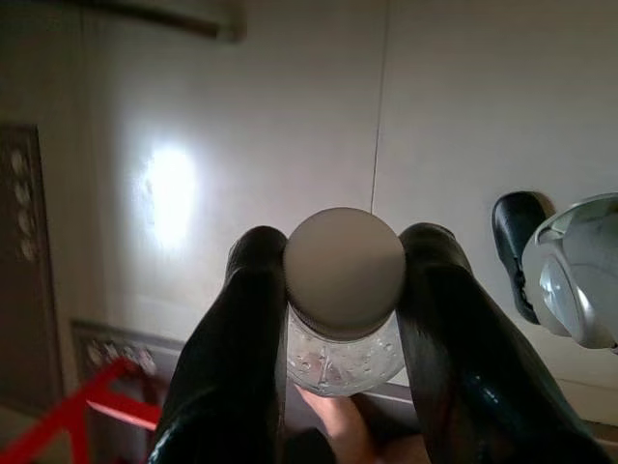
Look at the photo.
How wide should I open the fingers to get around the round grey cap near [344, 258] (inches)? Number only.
1.0
